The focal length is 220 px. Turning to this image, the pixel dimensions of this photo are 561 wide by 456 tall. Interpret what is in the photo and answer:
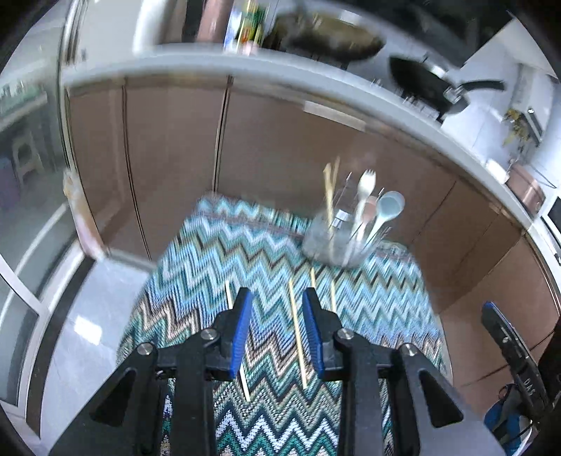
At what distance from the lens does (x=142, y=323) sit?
258 mm

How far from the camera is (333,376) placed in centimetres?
6.5

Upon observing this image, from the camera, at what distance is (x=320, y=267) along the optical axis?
0.43m

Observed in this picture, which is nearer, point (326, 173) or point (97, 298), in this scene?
point (326, 173)

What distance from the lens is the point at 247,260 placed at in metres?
0.40

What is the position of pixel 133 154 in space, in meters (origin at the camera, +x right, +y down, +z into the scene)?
(-0.367, -0.207, 0.428)

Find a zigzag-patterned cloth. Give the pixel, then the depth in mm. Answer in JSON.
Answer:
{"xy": [217, 253], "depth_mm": 390}

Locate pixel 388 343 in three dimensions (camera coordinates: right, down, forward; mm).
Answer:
(211, 206, 334)

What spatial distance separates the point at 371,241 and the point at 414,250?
0.31 metres

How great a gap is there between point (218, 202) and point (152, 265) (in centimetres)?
49.6

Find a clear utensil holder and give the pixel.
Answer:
(337, 246)

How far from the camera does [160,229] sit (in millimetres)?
609

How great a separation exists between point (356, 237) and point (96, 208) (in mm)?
824

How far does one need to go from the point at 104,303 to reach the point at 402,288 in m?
1.04

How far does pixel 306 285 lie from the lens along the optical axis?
393 millimetres

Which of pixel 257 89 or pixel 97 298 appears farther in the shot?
pixel 97 298

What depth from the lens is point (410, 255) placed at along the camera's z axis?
21.25 inches

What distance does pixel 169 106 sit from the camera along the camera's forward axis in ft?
1.14
